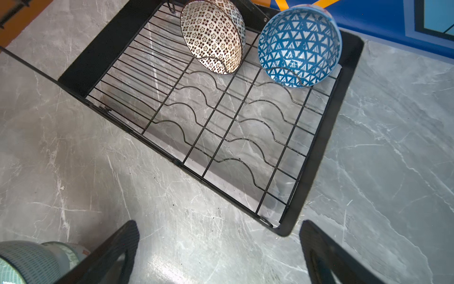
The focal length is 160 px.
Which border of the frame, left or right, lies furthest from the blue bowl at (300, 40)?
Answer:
left
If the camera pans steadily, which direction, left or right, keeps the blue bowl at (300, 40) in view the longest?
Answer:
right
